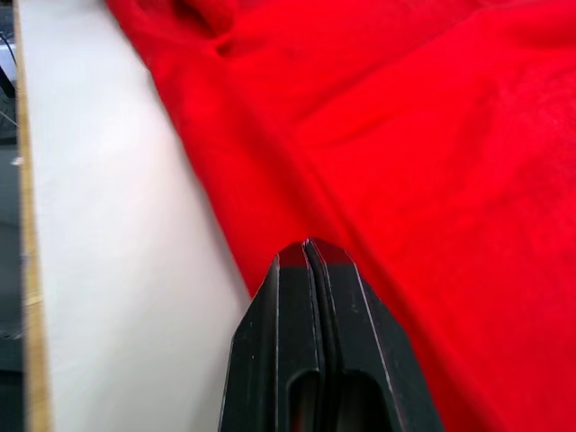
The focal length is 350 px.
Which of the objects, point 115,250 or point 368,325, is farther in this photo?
point 115,250

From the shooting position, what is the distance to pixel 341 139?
0.147 m

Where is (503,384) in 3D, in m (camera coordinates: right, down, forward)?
(0.053, 0.042, 0.085)

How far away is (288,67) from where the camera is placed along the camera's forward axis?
0.199 meters

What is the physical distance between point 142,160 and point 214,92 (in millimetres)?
47

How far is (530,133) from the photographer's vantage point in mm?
147

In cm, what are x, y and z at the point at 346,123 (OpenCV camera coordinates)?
(2.5, -3.9, 15.3)

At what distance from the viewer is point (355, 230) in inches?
4.43

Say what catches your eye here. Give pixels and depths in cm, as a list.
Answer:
- red cloth (431, 135): 15.4 cm

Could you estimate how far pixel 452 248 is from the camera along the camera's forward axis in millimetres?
111

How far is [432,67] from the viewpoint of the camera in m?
0.187

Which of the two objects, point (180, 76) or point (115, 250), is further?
point (180, 76)

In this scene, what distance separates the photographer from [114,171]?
0.147 metres

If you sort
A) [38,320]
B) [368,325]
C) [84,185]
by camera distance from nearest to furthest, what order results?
[368,325] < [38,320] < [84,185]

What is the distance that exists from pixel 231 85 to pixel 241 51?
53 mm

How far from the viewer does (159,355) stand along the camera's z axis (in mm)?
103

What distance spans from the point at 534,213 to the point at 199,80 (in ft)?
0.501

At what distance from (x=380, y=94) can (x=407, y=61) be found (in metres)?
0.037
